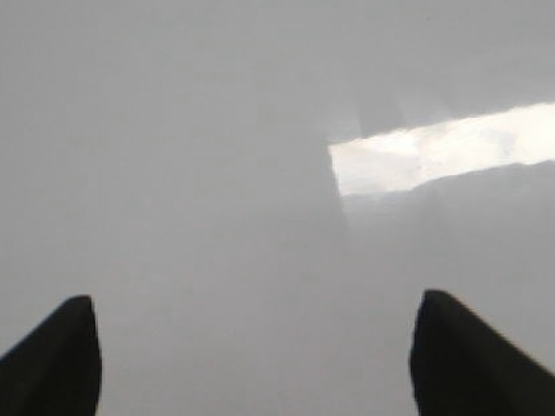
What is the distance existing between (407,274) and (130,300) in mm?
124

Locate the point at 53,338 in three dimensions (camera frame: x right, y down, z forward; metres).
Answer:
(-0.034, 0.019, 0.099)

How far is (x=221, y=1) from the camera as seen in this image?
1.067 ft

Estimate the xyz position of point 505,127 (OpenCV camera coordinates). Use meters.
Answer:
(0.095, -0.033, 0.271)

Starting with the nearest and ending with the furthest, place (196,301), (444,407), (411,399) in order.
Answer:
(444,407), (411,399), (196,301)

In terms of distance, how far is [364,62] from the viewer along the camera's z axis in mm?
293

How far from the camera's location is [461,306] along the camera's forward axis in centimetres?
10.6

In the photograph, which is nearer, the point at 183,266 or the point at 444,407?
the point at 444,407

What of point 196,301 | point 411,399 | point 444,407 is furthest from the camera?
point 196,301

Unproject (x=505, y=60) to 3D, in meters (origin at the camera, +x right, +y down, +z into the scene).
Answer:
(0.097, -0.063, 0.275)

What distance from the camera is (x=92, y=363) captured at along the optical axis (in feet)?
0.356

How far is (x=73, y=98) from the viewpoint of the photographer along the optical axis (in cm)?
33.6

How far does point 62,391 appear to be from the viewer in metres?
0.093

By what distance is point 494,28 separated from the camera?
0.917ft

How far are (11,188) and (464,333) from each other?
0.943ft

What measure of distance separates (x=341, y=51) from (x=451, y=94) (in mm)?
55

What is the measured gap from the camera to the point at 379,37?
0.963ft

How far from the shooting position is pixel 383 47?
0.958 feet

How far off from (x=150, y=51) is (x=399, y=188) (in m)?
0.149

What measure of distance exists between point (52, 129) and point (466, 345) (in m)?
0.287

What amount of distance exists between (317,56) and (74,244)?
147 mm

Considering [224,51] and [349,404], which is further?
[224,51]

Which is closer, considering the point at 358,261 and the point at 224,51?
the point at 358,261
